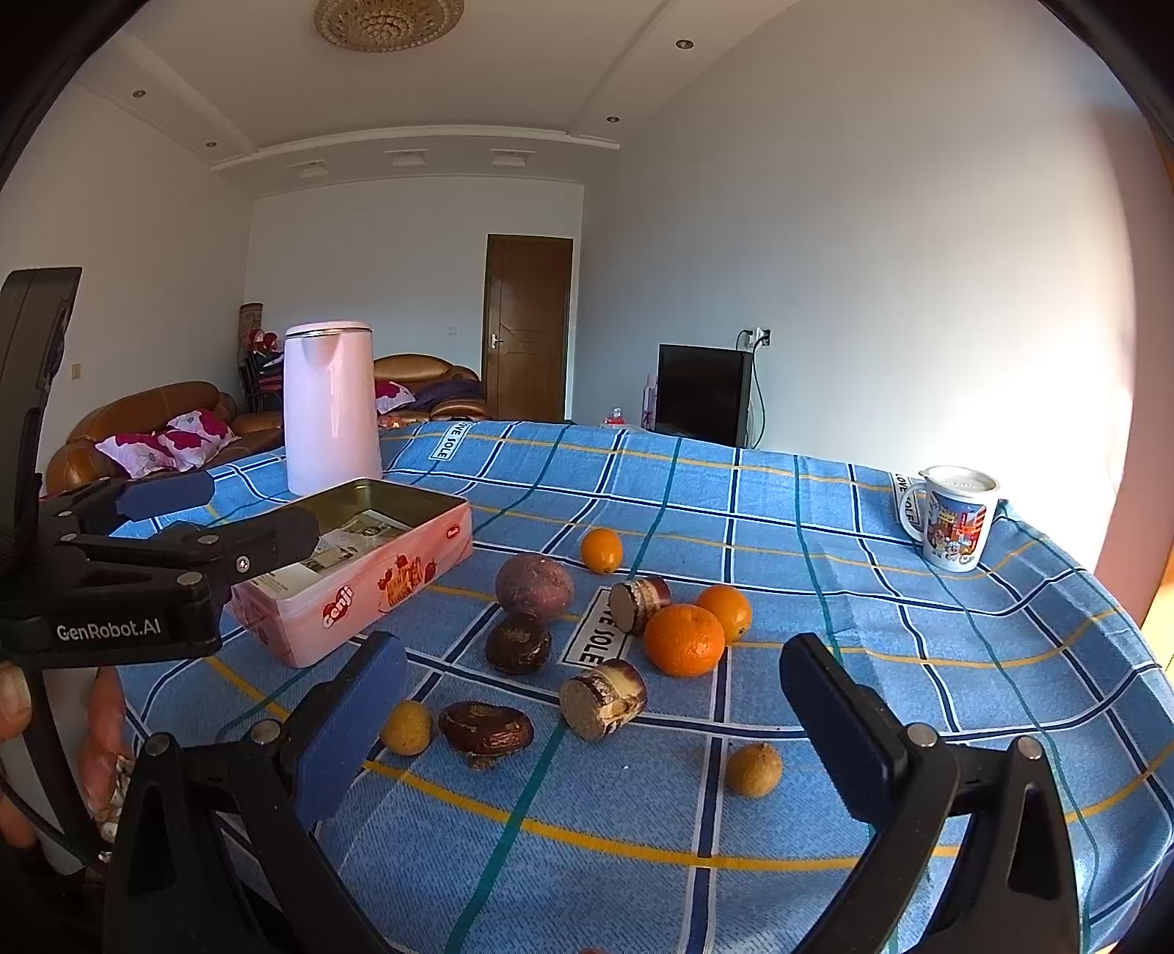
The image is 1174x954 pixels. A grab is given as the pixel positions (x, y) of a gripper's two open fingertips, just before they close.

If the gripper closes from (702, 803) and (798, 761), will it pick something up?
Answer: Yes

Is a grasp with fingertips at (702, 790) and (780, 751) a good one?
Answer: Yes

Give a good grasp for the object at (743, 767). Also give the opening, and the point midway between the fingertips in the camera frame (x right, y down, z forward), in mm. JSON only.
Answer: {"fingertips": [[704, 759], [797, 793]], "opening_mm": 48, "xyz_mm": [71, 123, 168]}

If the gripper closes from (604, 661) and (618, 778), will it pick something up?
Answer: Yes

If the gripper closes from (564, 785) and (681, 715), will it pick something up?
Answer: No

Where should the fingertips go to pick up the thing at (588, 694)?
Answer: [[559, 757], [655, 679]]

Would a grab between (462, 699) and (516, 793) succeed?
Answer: Yes

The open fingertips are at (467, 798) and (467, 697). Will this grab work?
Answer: Yes

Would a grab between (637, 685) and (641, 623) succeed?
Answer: No

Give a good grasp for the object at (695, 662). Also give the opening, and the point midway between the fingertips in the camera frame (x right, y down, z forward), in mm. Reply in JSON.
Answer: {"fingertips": [[608, 653], [748, 652]], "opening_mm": 86, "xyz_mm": [52, 87, 252]}

